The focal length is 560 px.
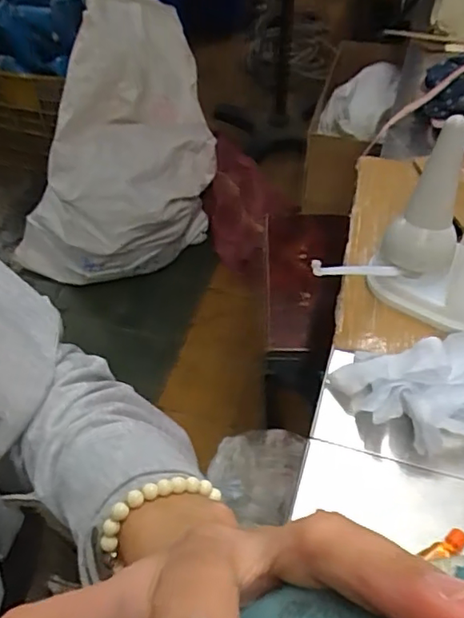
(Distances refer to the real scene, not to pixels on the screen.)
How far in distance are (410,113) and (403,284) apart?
340mm

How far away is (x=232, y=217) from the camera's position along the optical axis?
5.744ft

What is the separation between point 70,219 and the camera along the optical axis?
1497 millimetres

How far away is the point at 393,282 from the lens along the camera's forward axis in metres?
0.559

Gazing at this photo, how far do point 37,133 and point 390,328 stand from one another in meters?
1.547

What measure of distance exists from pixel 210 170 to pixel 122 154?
0.241 m

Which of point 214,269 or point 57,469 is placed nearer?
point 57,469

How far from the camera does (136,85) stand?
1404mm

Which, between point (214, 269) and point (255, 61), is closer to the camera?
point (214, 269)

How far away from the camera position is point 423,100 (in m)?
0.754

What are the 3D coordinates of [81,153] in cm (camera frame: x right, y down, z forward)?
(-38.6, -39.7, 145.9)

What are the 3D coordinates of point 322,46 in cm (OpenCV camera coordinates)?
(36.9, -106.4, 232.9)

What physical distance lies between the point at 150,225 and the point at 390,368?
1.064 meters

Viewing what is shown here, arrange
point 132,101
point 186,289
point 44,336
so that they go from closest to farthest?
point 44,336 < point 132,101 < point 186,289

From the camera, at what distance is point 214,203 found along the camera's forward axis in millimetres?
1750

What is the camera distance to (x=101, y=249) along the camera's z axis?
1505 mm

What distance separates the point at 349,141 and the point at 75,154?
0.689 m

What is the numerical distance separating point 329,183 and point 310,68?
1222 millimetres

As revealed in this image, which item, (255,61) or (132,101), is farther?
(255,61)

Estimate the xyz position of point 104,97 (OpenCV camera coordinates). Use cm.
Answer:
(-32.6, -53.9, 146.2)

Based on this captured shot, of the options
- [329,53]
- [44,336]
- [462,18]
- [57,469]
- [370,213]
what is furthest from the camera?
[329,53]

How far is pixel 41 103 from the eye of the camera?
1679 mm

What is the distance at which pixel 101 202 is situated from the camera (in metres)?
1.470
